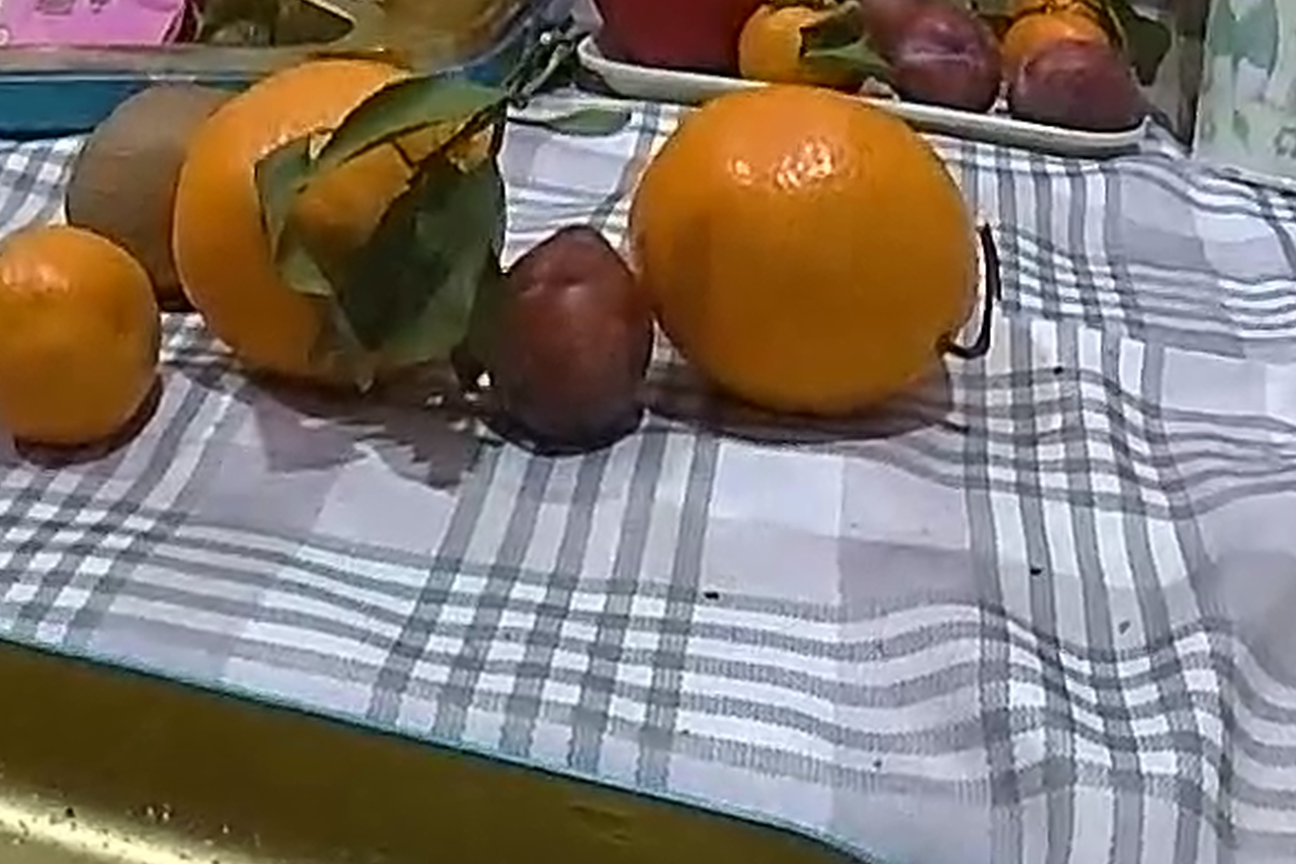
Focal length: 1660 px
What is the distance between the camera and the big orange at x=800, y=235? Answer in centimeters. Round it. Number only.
31
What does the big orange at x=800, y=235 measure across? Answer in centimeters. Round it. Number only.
7
